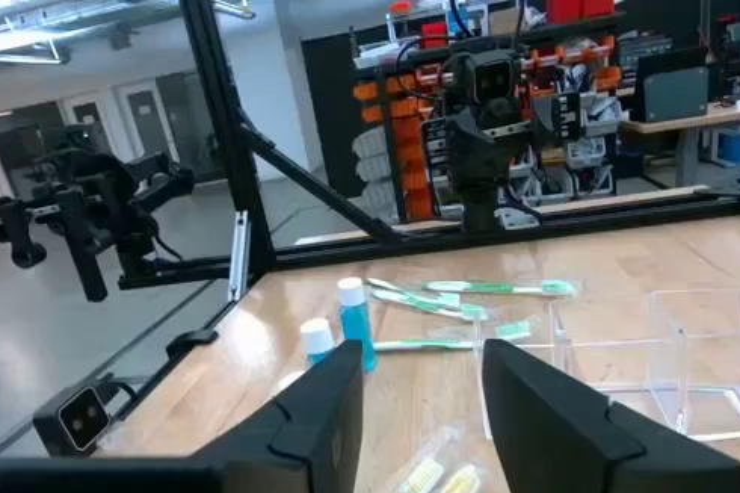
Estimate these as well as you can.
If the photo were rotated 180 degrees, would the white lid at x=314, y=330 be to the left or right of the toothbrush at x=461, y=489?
right

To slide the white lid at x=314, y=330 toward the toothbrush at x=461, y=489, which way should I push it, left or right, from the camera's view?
right

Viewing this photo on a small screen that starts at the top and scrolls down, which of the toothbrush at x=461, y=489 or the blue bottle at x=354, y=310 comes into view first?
the blue bottle

